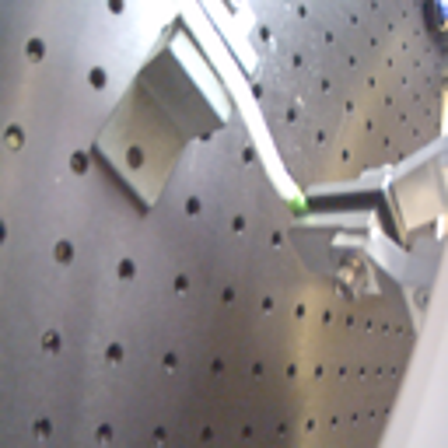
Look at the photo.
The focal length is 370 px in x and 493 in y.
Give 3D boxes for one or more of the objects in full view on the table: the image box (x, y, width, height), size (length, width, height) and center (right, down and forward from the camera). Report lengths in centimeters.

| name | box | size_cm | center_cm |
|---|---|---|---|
| metal angle bracket | [94, 21, 137, 189] | [3.8, 3.1, 2.9] | [-2.3, -2.8, 12.9] |

